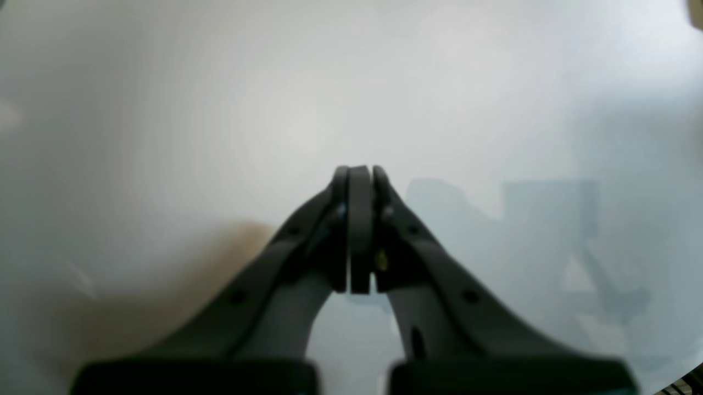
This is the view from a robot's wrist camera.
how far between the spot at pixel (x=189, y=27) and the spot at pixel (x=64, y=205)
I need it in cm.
Straight line: 15.7 cm.

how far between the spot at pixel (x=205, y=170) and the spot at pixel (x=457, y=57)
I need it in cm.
Straight line: 17.2 cm.

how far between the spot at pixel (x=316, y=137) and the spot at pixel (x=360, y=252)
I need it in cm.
Straight line: 10.9 cm.

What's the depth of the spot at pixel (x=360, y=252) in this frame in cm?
Approximately 9.6 cm.

